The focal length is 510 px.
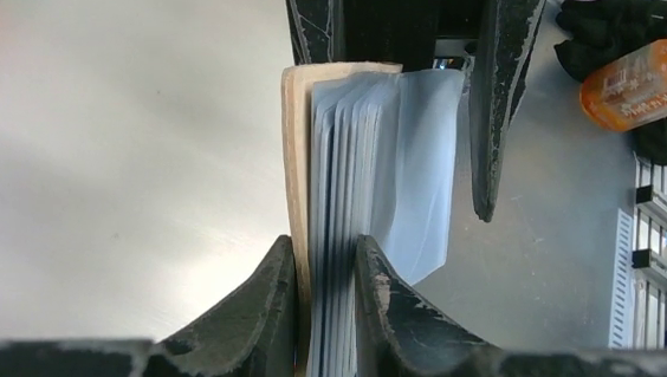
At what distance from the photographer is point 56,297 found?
37.9 cm

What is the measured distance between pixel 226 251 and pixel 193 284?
0.041 meters

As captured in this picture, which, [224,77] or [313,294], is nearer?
[313,294]

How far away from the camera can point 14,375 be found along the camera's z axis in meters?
0.033

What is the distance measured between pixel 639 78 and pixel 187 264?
656 millimetres

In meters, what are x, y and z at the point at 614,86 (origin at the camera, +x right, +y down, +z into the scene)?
(0.410, -0.149, 0.742)

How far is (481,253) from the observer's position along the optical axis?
0.607 meters

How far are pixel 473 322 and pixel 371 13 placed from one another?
1.490ft

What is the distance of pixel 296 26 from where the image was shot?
6.84 inches

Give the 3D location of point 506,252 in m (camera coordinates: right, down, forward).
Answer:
(0.213, 0.078, 0.629)

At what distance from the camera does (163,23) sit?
0.476 meters

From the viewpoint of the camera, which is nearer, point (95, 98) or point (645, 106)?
point (95, 98)

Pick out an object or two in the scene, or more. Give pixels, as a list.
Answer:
- sleeves [380, 156]

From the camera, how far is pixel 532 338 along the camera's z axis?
61.4 centimetres

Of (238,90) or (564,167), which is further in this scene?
(564,167)

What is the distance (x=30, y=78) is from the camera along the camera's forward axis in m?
0.406

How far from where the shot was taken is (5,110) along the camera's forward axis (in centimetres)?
39.2

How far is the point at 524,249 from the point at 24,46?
22.81 inches
